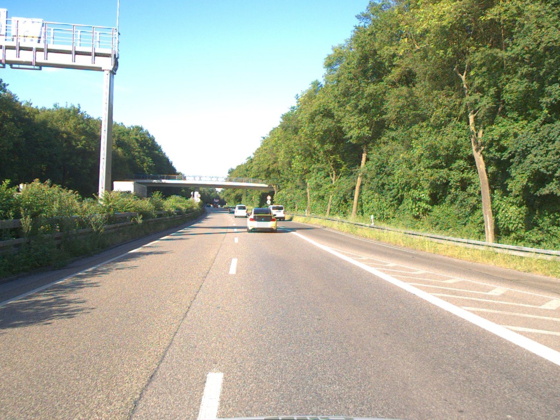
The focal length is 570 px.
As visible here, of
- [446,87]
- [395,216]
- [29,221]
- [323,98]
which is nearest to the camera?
[29,221]

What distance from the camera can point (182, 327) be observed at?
285 inches

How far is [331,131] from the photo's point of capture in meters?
53.2

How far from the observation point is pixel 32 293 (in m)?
9.86

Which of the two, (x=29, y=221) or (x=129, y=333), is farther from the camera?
(x=29, y=221)

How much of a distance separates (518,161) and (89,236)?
15082mm

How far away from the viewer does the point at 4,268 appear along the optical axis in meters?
11.2

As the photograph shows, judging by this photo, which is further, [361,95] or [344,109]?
[344,109]

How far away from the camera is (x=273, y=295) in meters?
9.81

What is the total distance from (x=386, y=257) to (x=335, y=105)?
34.8m

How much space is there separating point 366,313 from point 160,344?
3.24 meters

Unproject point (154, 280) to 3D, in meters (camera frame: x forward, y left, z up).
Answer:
(11.83, 2.63, -1.40)

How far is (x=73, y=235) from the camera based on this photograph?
16.3 metres

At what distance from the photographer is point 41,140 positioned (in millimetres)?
71348

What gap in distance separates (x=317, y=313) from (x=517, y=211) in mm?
17969

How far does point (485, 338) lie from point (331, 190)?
49953mm

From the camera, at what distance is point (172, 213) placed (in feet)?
143

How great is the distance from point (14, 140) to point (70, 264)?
56.9 meters

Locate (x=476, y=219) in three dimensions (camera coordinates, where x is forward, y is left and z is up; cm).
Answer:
(2663, -926, -42)

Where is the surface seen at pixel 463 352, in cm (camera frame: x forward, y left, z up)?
(605, -196, -145)

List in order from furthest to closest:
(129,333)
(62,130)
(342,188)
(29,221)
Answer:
(62,130) → (342,188) → (29,221) → (129,333)

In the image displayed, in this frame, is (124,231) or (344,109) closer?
(124,231)

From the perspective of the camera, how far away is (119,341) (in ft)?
21.1
